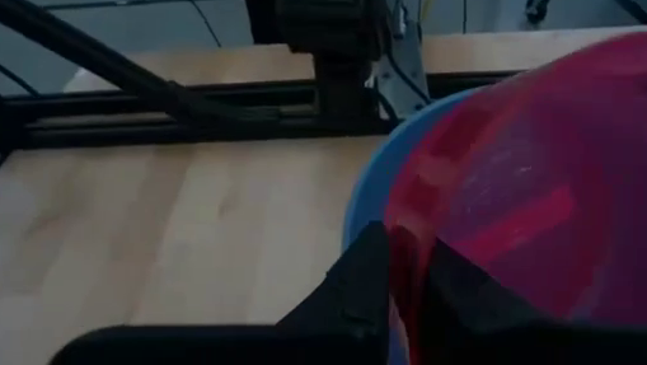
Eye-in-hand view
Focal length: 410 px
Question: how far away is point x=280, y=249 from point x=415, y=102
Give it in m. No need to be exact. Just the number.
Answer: 0.19

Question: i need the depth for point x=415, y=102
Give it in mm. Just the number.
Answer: 404

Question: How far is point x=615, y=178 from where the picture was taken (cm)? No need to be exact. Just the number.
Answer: 13

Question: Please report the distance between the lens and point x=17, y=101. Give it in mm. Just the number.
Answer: 483

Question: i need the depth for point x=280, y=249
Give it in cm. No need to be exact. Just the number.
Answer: 34

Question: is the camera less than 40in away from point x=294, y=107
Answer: Yes.

